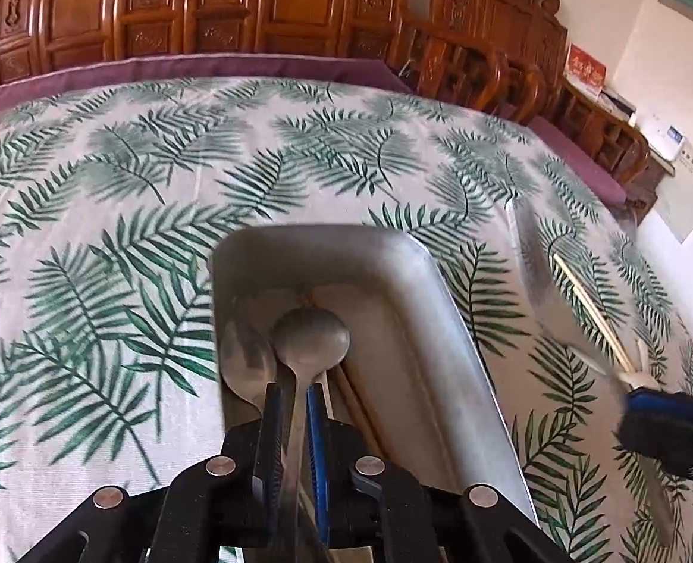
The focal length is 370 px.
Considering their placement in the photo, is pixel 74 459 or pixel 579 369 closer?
pixel 74 459

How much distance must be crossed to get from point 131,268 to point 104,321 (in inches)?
1.75

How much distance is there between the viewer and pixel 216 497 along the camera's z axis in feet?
0.213

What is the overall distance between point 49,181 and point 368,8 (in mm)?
1132

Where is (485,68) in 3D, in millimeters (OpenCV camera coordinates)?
(338, -493, 703)

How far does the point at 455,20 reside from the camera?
104.6 cm

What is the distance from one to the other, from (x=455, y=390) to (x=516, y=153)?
1.638 ft

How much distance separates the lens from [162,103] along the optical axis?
14.99 inches

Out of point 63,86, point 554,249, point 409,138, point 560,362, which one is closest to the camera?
point 560,362

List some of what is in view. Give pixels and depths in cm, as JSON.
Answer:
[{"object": "spoon", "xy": [311, 340], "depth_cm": 19.9}]

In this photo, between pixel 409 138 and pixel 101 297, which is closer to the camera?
pixel 101 297

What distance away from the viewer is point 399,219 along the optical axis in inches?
12.48

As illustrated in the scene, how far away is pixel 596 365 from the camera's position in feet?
0.882

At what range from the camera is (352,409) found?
19.0 cm

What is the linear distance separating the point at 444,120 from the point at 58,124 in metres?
0.553

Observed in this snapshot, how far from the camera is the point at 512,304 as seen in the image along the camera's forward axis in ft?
0.936

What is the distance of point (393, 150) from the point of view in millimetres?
405

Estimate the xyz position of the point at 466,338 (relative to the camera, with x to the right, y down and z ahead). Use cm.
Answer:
(6.1, 2.8, 17.7)
